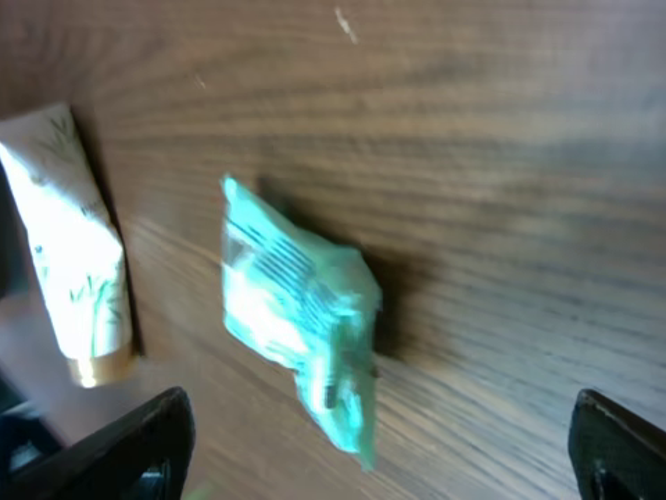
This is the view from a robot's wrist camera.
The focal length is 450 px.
Q: Horizontal direction for moving the teal packet at pixel [301, 290] to the white printed tube at pixel [75, 247]? (left/right)
A: left
Q: Does the white printed tube at pixel [75, 247] measure more than 3 cm in width? (yes/no)
A: Yes
Q: If the teal packet at pixel [301, 290] is the reference, is the white printed tube at pixel [75, 247] farther from the camera or closer?
A: farther
